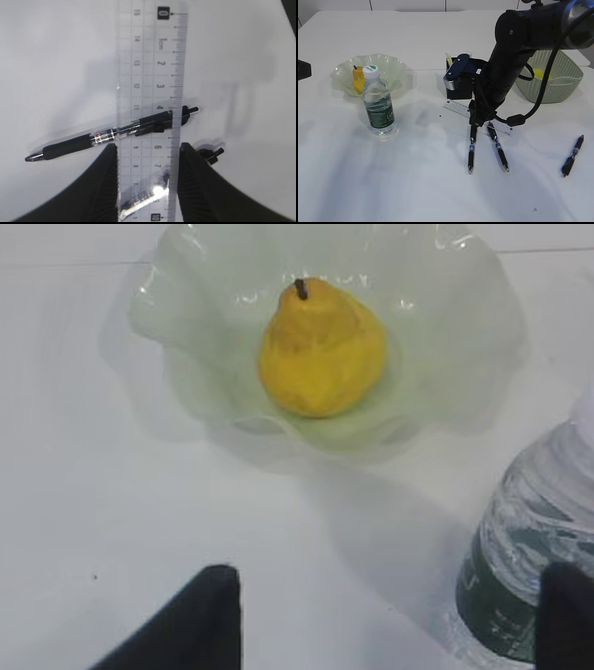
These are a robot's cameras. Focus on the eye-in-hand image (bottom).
[INFO] forward reach from the jaw tips to the yellow pear @ column 321, row 349: 10 inches
[INFO] the pale green plate @ column 448, row 273 distance from fingertips: 14 inches
[INFO] the yellow pear @ column 321, row 349 L/R of the fingertips: Left
